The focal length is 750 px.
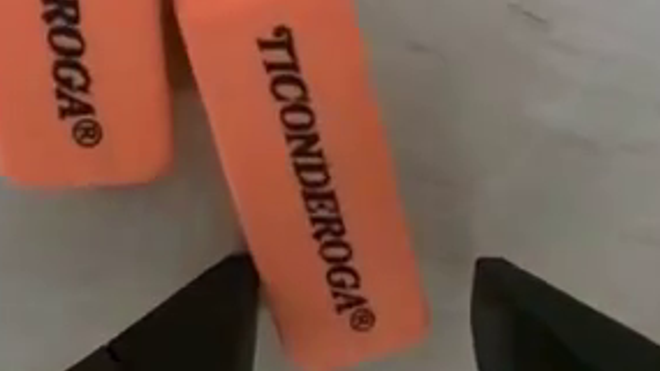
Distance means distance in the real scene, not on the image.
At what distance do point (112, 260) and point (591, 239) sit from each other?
72 millimetres

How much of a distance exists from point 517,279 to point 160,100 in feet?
0.165

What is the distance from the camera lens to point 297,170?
8.7 centimetres

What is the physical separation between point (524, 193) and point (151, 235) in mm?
55

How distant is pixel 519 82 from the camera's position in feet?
0.351

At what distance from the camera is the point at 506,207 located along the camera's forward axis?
113 mm

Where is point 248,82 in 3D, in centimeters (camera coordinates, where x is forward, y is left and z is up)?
(8.3, 0.9, 1.1)

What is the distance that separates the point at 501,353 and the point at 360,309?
0.060 feet

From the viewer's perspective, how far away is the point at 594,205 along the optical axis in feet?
0.377

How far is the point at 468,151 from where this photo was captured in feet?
0.358

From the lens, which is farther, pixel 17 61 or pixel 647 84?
pixel 647 84

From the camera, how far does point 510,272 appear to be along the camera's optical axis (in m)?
0.100

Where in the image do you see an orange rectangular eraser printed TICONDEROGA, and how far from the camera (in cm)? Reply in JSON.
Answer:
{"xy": [302, 137], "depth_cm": 8.6}

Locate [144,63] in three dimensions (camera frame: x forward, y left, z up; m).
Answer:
(0.083, 0.021, 0.014)

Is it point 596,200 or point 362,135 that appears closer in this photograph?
point 362,135

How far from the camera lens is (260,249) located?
9.1 centimetres

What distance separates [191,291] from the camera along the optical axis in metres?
0.091
